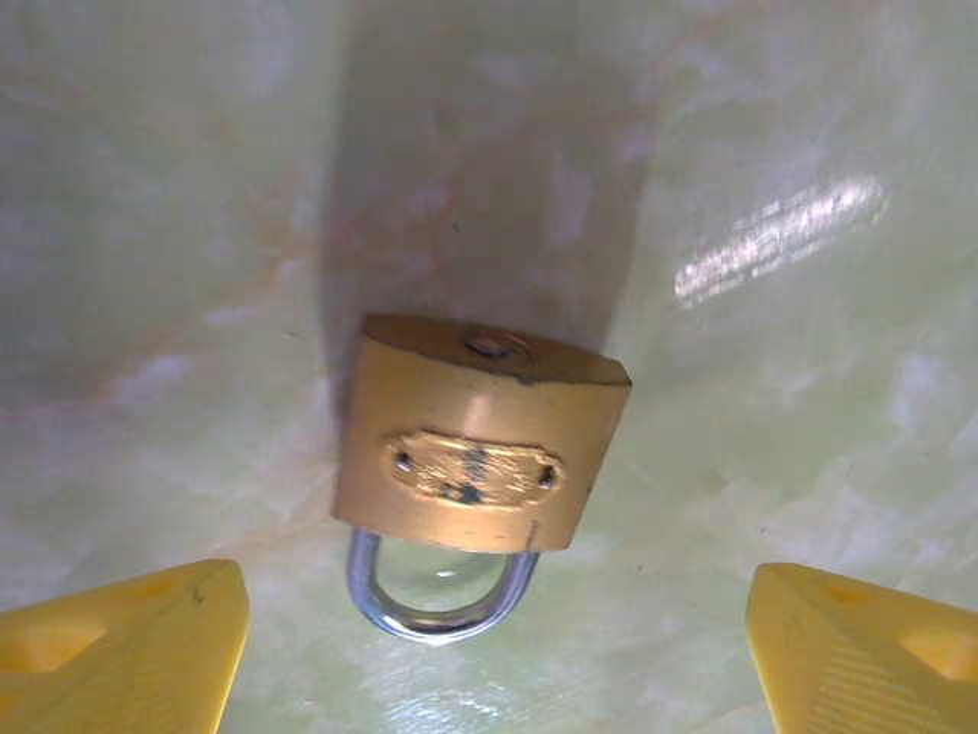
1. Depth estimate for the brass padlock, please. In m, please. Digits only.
0.100
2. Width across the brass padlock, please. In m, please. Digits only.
0.046
